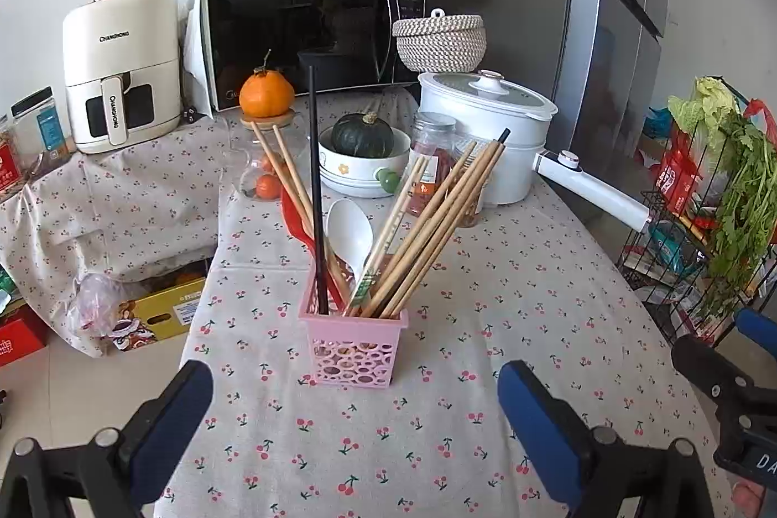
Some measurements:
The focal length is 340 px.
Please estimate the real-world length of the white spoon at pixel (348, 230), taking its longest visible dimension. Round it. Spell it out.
Five centimetres.
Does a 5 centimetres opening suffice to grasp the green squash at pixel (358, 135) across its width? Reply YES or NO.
NO.
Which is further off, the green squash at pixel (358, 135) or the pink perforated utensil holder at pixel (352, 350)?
The green squash.
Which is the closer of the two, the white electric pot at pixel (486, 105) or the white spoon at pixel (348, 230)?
The white spoon.
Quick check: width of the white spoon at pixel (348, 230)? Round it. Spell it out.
Four centimetres.
